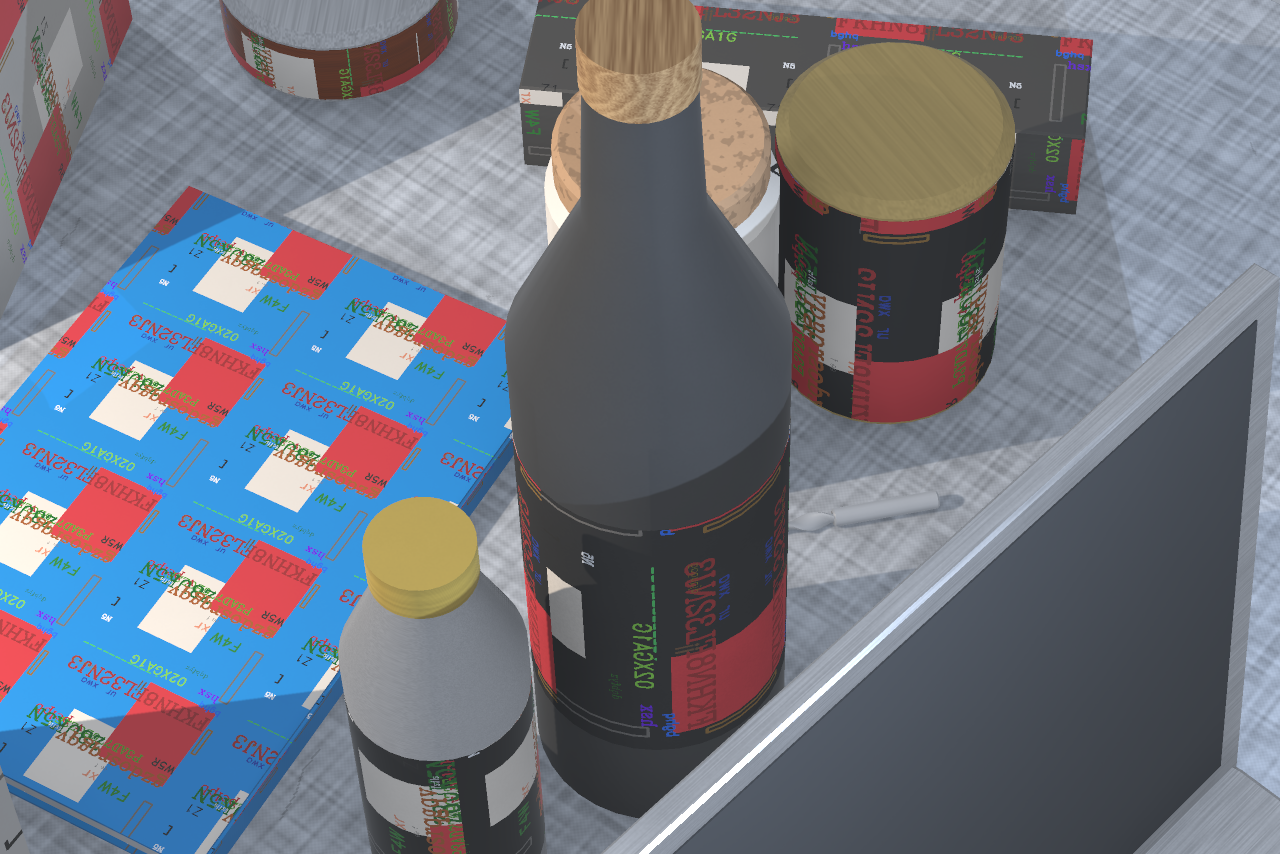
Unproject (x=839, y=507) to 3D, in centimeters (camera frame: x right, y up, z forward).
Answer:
(6.4, -2.6, 105.9)

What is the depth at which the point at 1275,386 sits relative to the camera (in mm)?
1091

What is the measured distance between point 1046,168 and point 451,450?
0.743 feet

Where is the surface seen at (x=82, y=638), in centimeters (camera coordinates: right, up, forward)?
(-17.3, -6.6, 102.8)

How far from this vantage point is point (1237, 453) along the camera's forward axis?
2.845 feet

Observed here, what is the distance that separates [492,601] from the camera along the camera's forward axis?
0.883 metres

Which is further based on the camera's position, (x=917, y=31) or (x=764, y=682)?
(x=917, y=31)

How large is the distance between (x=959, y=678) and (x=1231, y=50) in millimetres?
443

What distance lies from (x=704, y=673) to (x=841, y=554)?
0.129m

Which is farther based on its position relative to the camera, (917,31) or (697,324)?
(917,31)

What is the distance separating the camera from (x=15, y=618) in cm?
103.3

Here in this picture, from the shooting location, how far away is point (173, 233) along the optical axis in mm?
1128

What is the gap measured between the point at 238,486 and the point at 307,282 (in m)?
0.087

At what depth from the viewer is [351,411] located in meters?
1.080

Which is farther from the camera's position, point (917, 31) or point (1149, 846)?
point (917, 31)

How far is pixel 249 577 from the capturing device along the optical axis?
3.414ft

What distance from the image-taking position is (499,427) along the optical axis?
107.4cm
